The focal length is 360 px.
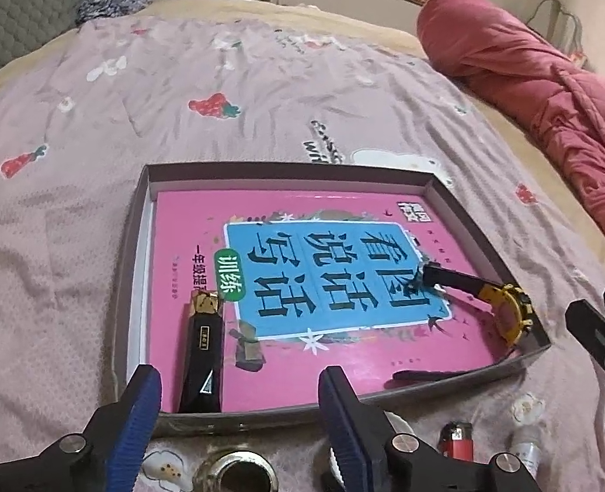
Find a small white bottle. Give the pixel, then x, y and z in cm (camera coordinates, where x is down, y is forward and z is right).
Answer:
(527, 449), at (13.1, 18.4, 16.3)

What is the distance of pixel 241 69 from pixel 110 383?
1.801 feet

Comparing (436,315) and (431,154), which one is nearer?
(436,315)

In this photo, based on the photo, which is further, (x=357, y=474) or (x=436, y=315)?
(x=436, y=315)

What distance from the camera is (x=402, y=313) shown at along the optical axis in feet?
0.858

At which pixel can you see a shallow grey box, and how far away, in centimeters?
[132,288], 21.3 centimeters

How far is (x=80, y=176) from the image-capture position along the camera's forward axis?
298 mm

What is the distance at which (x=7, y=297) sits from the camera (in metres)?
0.195

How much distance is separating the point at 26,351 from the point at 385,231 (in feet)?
1.011

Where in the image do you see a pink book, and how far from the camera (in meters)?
(308, 347), 0.224 meters

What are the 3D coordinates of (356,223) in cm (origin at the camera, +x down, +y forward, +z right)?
(-2.1, 33.2, 5.0)

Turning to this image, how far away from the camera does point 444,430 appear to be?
0.677 ft

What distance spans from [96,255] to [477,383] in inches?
11.57

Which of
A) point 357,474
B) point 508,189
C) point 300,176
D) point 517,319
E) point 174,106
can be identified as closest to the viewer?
point 357,474

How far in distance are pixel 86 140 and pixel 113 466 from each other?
0.393 m

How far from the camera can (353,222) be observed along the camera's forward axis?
0.333m

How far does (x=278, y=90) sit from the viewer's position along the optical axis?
53.1 cm

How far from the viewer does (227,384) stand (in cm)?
19.3

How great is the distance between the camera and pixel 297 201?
338 mm

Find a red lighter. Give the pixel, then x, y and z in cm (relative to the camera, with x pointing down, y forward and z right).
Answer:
(456, 435), at (12.1, 20.2, 10.9)

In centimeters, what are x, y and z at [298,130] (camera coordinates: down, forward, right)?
(-15.2, 45.7, -0.2)

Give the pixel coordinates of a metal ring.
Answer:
[236,487]
